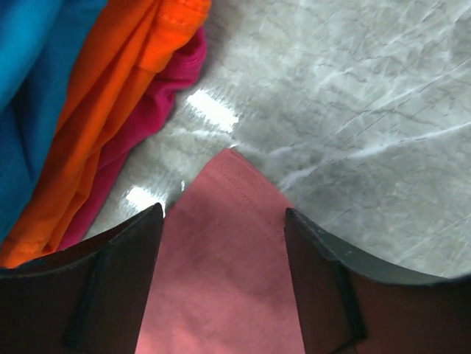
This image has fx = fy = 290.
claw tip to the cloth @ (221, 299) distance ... 5.2 cm
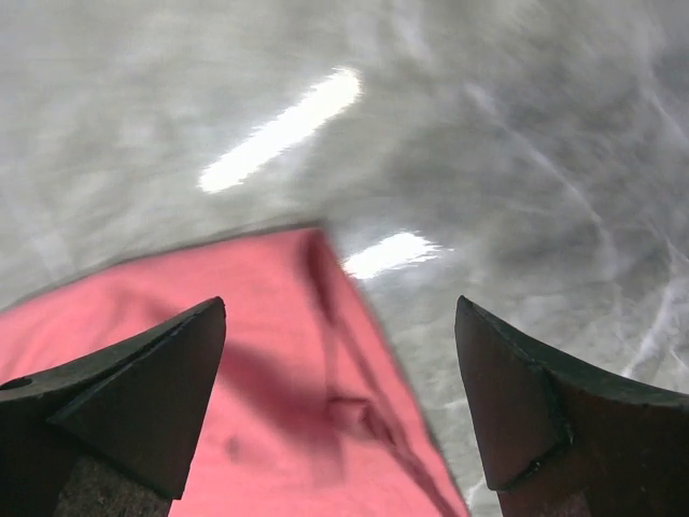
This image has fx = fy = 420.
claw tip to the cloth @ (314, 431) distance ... 11.8 cm
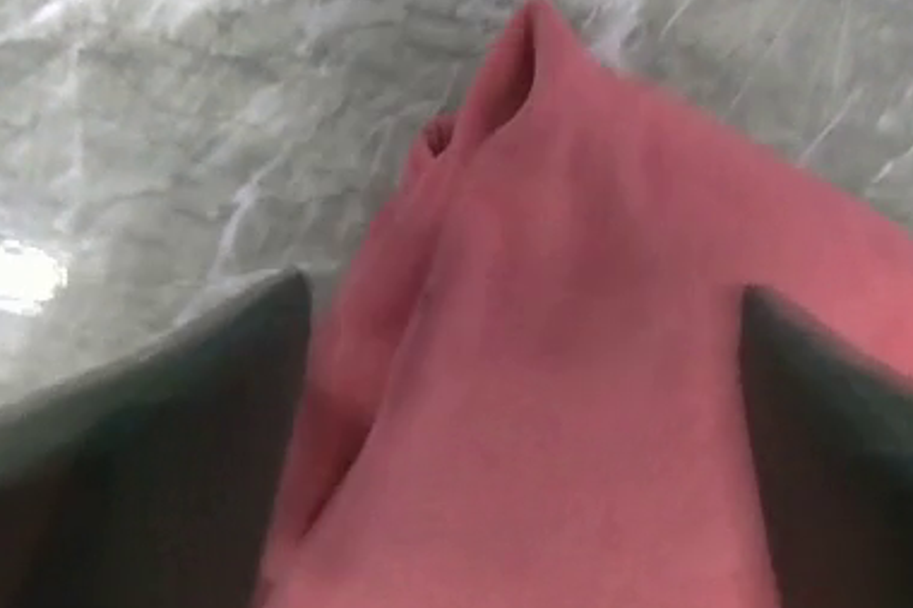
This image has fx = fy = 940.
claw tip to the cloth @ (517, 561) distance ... 12.7 cm
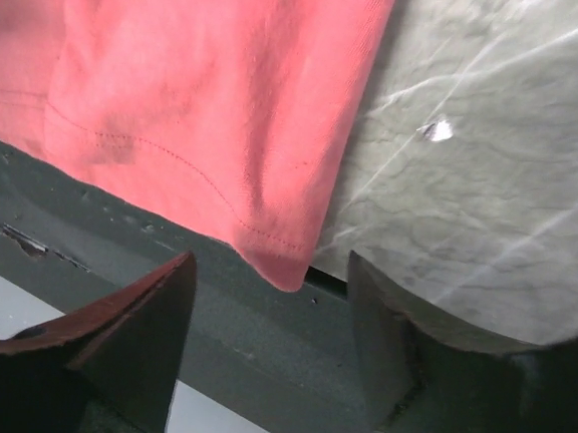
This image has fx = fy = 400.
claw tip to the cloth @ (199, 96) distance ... 6.6 cm
